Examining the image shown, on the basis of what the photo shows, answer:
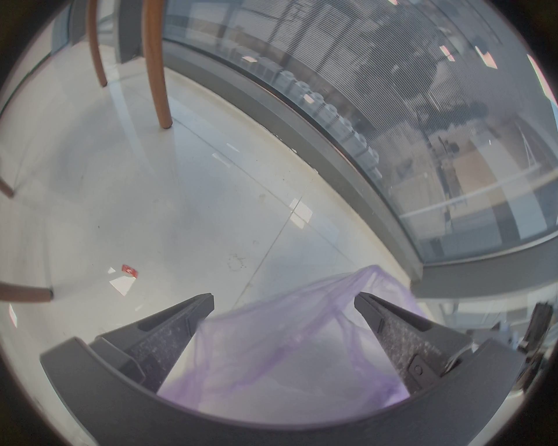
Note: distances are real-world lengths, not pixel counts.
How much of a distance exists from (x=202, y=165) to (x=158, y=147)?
0.10 meters

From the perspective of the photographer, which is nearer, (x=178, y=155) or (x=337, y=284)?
(x=178, y=155)

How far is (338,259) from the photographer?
334 mm

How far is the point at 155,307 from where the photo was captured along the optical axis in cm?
16.9

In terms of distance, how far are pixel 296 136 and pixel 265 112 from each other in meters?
0.09

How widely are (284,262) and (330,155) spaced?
10.28 inches

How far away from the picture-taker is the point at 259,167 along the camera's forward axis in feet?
0.96

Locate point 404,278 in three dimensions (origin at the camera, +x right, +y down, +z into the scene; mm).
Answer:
(502, 219, 470)

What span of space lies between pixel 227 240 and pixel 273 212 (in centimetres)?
10.0

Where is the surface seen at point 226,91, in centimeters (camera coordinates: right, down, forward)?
(-12.5, -31.4, 27.6)

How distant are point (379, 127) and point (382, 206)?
8.39 inches

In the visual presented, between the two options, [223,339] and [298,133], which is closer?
[223,339]

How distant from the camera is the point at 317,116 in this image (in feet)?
1.04

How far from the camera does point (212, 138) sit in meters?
0.26

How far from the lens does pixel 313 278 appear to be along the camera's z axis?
0.966 feet

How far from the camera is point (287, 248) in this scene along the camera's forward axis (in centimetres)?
28.2

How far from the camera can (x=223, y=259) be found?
0.753 ft

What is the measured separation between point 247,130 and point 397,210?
1.591 ft

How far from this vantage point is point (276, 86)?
291 millimetres

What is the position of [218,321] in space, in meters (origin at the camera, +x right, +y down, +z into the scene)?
(-0.095, 0.156, 0.204)
